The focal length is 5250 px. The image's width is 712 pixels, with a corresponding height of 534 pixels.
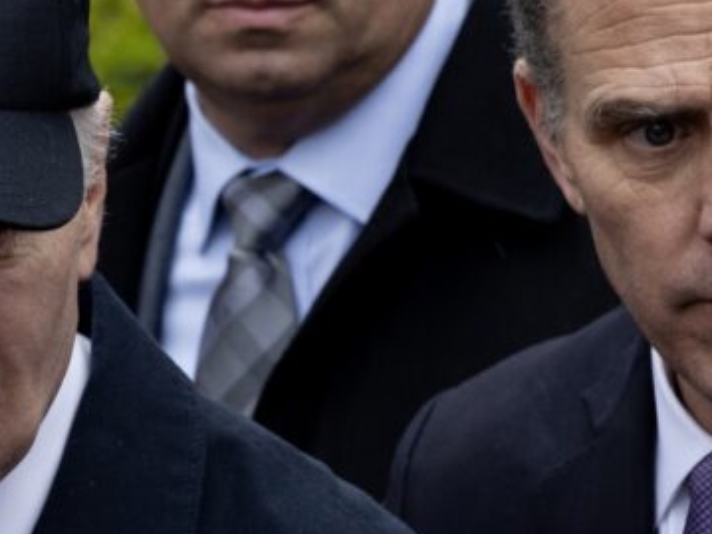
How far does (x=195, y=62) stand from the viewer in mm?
7578

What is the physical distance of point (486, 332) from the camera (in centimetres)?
709

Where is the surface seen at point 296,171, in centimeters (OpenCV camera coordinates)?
(-9, -14, 752)

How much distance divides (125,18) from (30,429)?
6.67 meters

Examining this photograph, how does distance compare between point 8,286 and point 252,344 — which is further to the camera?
point 252,344

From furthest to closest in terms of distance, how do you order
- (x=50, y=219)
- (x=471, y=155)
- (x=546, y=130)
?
1. (x=471, y=155)
2. (x=546, y=130)
3. (x=50, y=219)

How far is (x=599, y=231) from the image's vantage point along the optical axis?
18.8 feet

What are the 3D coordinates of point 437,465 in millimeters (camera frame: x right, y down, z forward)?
(96, 233, 6182)

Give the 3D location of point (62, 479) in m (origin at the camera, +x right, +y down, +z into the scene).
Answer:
(-0.29, 0.21, 5.24)

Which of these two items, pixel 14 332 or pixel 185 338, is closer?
pixel 14 332

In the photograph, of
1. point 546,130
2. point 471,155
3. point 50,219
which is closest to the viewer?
point 50,219

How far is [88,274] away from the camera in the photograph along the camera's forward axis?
536 centimetres

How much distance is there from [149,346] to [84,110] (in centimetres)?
29

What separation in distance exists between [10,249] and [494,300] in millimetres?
2100

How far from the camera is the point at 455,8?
7.71m

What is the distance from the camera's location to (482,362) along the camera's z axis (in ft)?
23.3

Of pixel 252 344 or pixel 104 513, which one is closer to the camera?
pixel 104 513

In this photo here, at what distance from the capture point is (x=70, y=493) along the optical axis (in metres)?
5.22

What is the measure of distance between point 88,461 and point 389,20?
7.60 ft

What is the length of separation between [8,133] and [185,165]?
9.55 ft

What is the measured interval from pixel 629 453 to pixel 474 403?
405 mm

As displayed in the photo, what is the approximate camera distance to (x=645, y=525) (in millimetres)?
5768

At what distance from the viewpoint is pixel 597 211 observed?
18.7 ft
